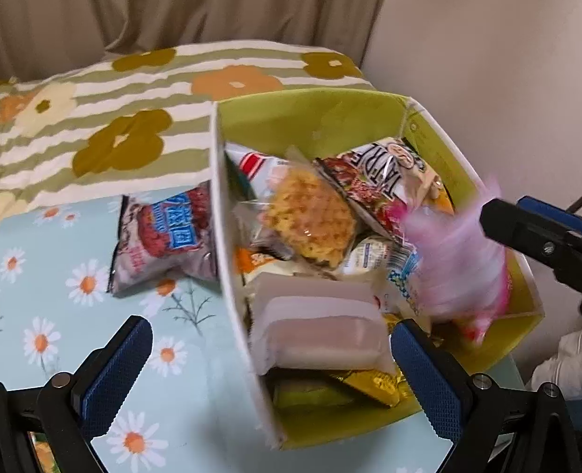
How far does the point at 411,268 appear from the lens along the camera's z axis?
24.1 cm

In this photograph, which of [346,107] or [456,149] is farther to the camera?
[346,107]

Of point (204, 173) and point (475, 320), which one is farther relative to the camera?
point (204, 173)

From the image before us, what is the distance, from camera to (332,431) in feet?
0.441

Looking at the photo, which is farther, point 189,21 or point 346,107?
point 189,21

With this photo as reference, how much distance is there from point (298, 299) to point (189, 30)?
140.0 centimetres

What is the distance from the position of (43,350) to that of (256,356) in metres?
0.269

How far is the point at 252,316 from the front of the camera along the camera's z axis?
0.588 feet

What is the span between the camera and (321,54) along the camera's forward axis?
1.044m

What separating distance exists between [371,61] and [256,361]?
4.658ft

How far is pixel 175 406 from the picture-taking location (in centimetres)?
22.4

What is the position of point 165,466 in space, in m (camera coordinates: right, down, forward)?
(-0.114, 0.217, 0.187)

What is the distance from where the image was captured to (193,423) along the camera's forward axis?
21.8 cm

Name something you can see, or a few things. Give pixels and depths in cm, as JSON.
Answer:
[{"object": "daisy-print counter", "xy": [53, 326], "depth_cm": 23.2}]

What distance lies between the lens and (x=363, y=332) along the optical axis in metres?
0.170

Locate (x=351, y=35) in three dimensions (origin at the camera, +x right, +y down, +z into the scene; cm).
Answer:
(30.6, -96.0, 111.8)

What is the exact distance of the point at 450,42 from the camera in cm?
69.8

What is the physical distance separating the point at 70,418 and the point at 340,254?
0.222 meters
